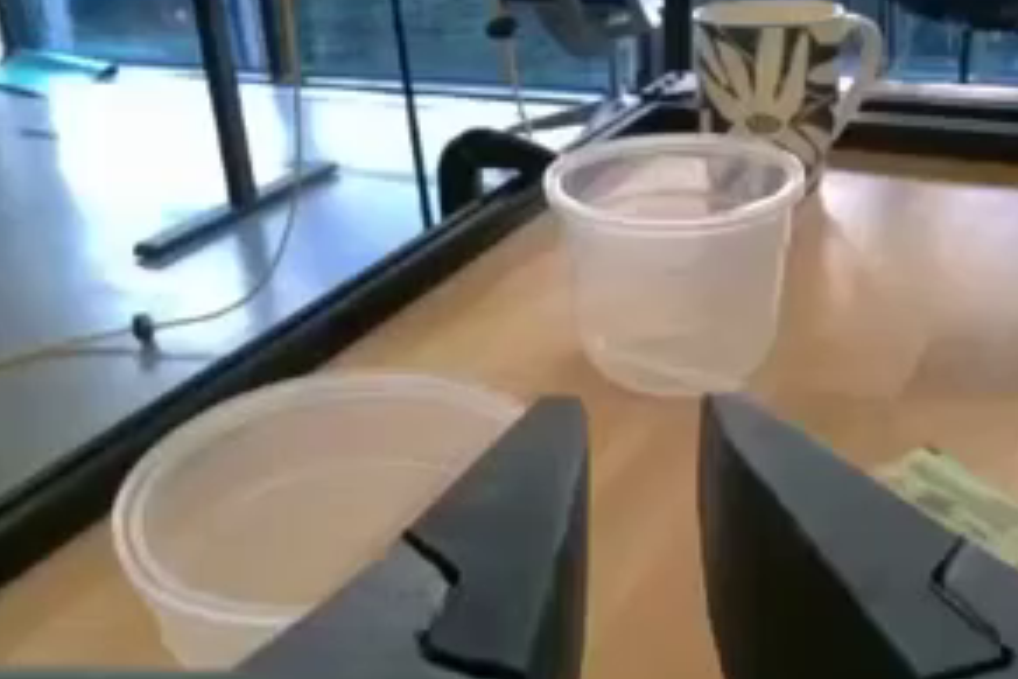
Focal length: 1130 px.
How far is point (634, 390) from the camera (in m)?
0.475
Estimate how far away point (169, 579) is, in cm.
24.6
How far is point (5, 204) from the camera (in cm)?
354.0
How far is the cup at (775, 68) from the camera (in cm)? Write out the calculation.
Real span: about 10.4 cm
Endpoints: (696, 32), (858, 107)
Span in the image = sqrt((858 - 696)^2 + (107 - 32)^2) = 179 px
Distance from the camera = focal length * real span / span in the image = 1130 * 10.4 / 179 = 65.7 cm
